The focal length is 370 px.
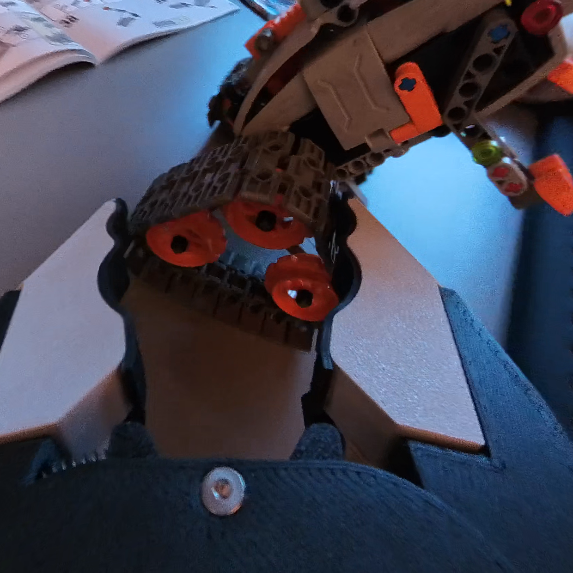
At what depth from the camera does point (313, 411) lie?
0.17 m

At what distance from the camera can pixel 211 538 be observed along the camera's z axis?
0.165ft

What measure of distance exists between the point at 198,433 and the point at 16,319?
9.6 centimetres

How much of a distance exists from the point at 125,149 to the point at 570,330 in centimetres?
27.3

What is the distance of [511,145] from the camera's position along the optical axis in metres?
0.38

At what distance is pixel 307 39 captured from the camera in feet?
0.34

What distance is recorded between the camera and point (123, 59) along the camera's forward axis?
23.8cm

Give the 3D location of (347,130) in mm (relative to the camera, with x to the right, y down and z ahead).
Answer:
(20, -54, 124)

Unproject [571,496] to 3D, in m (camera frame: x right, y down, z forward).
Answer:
(0.039, 0.028, 0.064)

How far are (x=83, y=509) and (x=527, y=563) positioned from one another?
0.186ft

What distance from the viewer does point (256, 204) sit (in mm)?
114

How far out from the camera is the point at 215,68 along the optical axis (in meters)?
0.27

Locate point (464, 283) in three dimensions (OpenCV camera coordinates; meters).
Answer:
(0.109, -0.006, 0.256)

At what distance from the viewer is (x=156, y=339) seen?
0.536 ft

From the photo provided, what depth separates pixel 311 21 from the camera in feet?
0.34

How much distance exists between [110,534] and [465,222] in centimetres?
29.3
